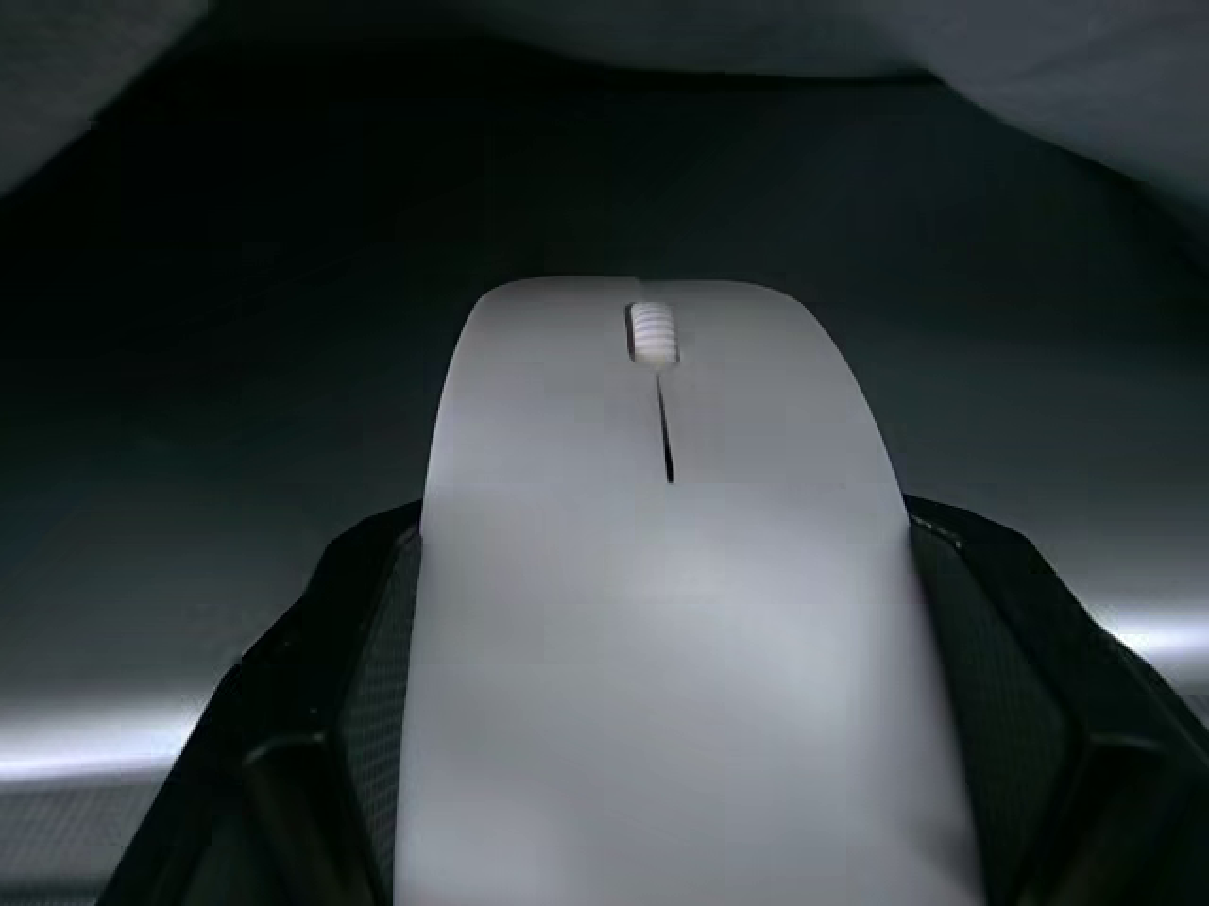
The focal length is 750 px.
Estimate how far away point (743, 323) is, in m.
0.101
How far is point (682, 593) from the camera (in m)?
0.078
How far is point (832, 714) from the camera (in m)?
0.073
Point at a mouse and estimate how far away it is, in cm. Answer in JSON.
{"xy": [677, 699], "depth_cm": 7.3}
